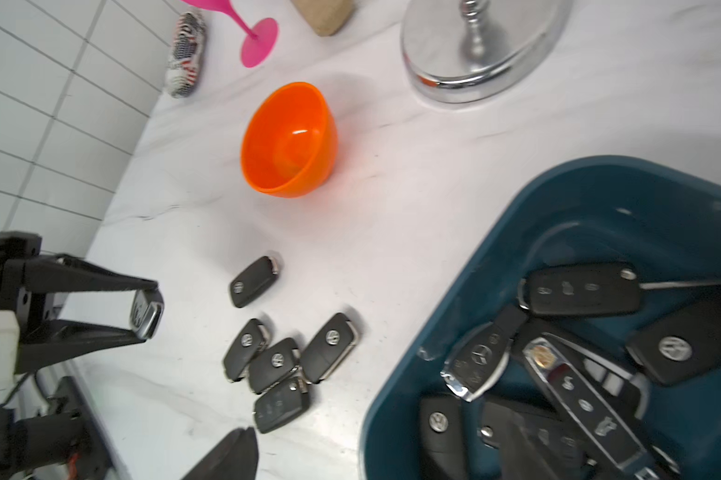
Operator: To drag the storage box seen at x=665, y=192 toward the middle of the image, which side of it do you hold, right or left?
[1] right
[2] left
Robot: [2] left
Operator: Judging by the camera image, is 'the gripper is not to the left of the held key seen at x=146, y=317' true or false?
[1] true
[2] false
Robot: [1] true
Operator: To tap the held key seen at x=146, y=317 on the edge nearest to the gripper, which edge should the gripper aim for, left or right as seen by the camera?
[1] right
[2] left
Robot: [1] right
